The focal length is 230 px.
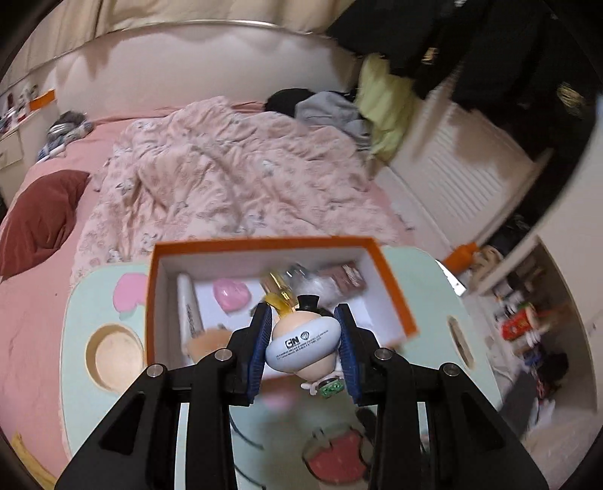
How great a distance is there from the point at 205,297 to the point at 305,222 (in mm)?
476

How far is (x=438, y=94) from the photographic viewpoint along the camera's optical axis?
64.6cm

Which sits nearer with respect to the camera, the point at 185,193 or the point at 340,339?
the point at 340,339

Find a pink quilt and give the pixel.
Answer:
(226,170)

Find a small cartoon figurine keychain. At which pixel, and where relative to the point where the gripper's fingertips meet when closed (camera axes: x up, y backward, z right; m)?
(302, 345), offset (-0.006, 0.033, 0.001)

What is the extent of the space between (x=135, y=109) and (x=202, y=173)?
1040mm

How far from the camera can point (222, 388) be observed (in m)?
0.06

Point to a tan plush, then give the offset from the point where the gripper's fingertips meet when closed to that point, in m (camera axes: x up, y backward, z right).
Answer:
(207, 339), offset (-0.044, -0.056, -0.084)

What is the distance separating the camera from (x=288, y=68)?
1.02 meters

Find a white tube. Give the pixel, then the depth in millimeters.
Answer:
(189, 302), 215 millimeters

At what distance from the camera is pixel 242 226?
515 mm

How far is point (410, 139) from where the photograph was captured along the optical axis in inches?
33.53

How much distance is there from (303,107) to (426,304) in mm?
1127

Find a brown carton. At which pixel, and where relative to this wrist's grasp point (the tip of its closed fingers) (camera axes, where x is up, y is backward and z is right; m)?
(347, 279), offset (0.002, -0.147, 0.056)

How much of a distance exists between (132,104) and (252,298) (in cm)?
141.3

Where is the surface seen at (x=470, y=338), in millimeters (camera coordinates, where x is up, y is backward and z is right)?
(-143, -290, 282)

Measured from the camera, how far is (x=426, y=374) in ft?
0.21

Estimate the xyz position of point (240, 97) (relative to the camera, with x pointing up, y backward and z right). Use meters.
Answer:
(0.899, -1.096, -0.350)

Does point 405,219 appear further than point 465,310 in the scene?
Yes

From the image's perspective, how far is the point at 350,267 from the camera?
0.29 meters

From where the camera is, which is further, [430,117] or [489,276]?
[430,117]

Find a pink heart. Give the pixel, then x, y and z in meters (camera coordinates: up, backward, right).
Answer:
(231, 296), at (-0.047, -0.238, -0.075)

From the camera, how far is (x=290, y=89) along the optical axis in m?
1.08
